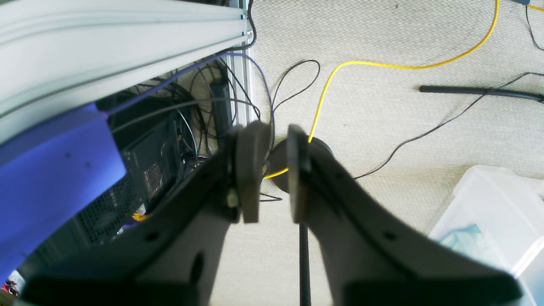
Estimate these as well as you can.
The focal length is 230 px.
Q1. Estimate the distance from the camera to point [192, 216]. A rough figure will do.
A1. 0.07 m

Q2. Distance of the floor near [382, 127] from camera < 1 m?
A2. yes

Q3. Check whether point [90, 58] lies at a greater depth than point [278, 111].
A3. no

Q4. Is the separation between point [442, 46] and the camera under 0.4 m?
A4. no

Q5. Given 0.6 m, is point [95, 215] nearer the camera than that?
A5. yes

Q6. Say the depth of point [411, 80]. A rough figure will do.
A6. 0.58 m

